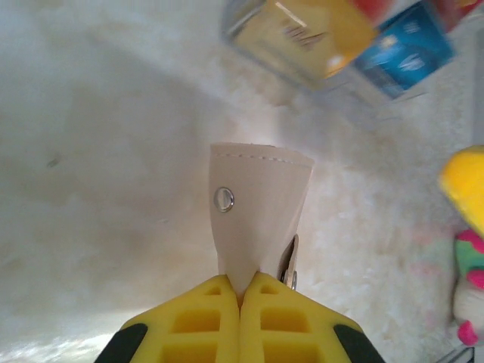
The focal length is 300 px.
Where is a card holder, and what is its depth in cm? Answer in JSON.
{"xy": [256, 219], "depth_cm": 8.0}
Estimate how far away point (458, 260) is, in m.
0.514
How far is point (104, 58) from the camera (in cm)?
13.7
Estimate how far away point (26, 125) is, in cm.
11.7
